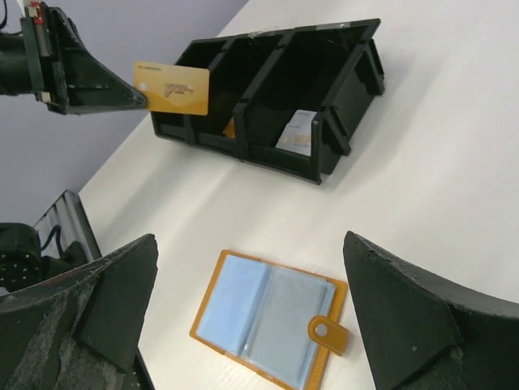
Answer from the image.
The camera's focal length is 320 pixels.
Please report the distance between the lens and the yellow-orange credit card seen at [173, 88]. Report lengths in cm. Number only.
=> 36.5
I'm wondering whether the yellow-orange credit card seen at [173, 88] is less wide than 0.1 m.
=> yes
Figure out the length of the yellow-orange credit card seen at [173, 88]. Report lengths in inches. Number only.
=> 3.2
